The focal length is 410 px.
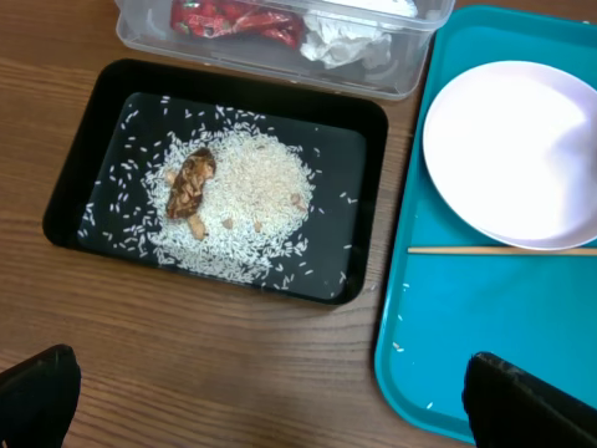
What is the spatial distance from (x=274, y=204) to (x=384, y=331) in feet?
0.474

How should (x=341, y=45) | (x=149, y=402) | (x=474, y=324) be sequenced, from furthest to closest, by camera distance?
(x=341, y=45) → (x=474, y=324) → (x=149, y=402)

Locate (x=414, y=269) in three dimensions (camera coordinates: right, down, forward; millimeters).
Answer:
(101, 40, 359)

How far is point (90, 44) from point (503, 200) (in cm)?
44.2

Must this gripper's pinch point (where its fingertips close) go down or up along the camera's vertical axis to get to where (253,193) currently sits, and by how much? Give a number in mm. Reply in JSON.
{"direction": "up", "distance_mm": 62}

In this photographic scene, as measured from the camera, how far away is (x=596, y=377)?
0.338 metres

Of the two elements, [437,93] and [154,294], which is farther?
[437,93]

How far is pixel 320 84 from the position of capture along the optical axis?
40.6 cm

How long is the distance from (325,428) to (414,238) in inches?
6.96

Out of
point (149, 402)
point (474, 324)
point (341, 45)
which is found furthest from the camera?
point (341, 45)

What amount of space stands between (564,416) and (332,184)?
0.318m

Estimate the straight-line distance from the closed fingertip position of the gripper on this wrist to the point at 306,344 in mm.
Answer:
253

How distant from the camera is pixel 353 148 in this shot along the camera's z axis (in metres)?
0.389

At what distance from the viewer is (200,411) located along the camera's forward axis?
32.1cm

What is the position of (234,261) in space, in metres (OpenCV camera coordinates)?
(-0.057, 0.033, 0.354)

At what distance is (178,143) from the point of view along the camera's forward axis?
38.4 cm

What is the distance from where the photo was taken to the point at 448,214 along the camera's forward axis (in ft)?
1.225

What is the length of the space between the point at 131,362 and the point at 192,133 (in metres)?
0.215

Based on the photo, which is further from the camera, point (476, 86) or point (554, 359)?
point (476, 86)

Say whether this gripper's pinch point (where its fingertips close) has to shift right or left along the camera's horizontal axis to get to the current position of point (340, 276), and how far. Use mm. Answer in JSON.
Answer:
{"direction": "right", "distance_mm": 43}

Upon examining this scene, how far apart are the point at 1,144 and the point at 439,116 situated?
0.427 meters

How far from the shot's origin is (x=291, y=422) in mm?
322

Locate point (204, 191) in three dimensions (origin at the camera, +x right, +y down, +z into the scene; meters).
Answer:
(-0.087, -0.030, 0.369)

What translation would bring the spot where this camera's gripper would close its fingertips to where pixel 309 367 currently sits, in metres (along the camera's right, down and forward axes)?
(0.015, 0.085, 0.239)

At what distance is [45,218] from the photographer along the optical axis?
0.327 metres

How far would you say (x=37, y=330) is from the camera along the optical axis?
1.095ft

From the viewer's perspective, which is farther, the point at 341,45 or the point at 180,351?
the point at 341,45
